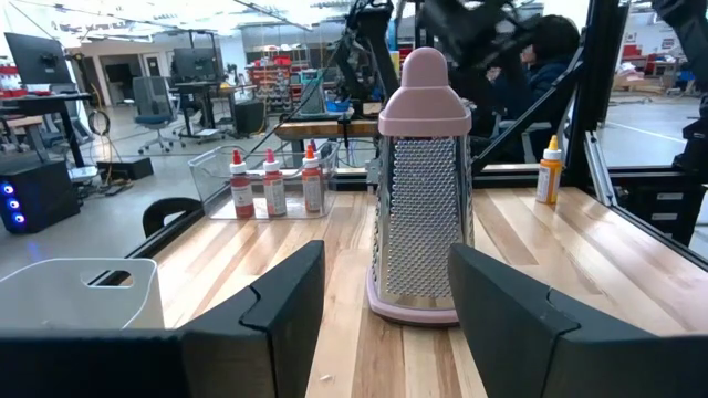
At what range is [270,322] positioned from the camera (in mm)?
61

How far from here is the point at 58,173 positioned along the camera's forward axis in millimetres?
2690

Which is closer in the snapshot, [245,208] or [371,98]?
[245,208]

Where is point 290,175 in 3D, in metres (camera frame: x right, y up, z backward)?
(-0.121, 0.049, -0.649)

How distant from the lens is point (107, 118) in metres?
3.90

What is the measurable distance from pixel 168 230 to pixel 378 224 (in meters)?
0.40

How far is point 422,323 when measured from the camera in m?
0.35

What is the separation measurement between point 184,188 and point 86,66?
2180mm

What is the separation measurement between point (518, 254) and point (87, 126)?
15.231 ft

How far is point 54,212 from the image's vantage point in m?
2.69

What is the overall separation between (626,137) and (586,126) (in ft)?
10.61

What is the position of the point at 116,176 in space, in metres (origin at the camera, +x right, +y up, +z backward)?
(-2.375, 0.259, -3.509)

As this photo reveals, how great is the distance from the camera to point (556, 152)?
0.62m

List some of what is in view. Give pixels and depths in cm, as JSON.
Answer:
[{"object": "pink-topped metal grater", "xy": [423, 199], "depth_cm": 32.3}]

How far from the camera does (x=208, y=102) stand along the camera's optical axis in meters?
4.17

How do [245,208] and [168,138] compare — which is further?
[168,138]

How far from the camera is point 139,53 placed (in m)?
4.20

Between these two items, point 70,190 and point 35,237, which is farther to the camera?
point 70,190
